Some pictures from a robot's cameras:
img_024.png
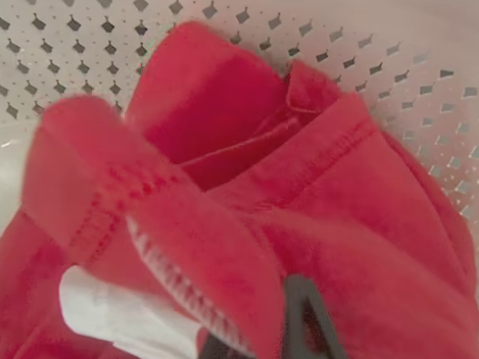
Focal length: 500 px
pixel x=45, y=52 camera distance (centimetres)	19.5
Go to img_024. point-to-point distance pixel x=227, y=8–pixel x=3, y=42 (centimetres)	8.5
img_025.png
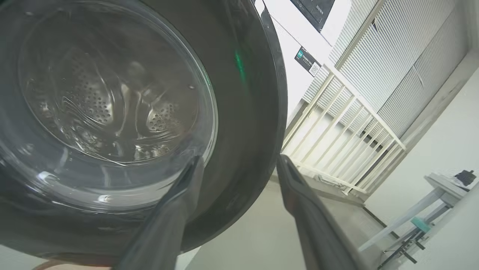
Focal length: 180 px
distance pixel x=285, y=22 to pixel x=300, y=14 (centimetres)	3.5
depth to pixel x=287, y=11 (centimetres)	28.6
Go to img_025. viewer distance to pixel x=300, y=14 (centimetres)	29.8
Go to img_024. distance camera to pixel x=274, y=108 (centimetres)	17.8
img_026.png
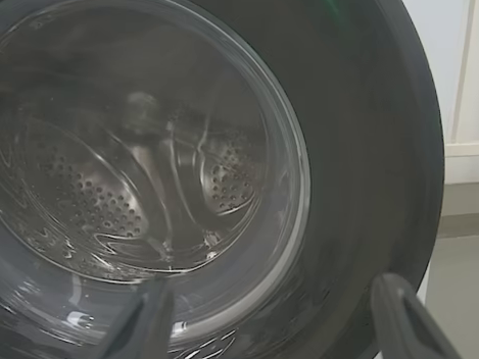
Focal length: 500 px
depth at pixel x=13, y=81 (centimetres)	40.6
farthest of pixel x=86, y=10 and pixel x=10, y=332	pixel x=10, y=332
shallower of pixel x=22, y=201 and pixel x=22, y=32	pixel x=22, y=32
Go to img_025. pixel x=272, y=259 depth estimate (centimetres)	80.3
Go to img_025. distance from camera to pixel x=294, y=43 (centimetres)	31.1
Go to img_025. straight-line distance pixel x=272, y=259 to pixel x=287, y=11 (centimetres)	92.2
